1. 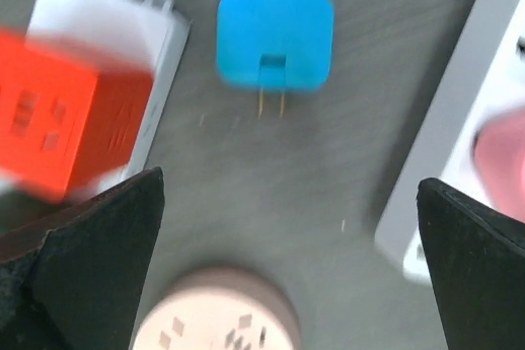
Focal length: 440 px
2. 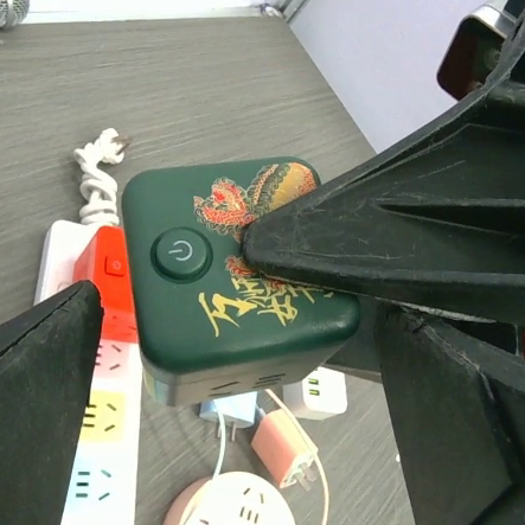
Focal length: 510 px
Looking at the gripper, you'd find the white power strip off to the left in this shot.
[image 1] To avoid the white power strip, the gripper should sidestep right.
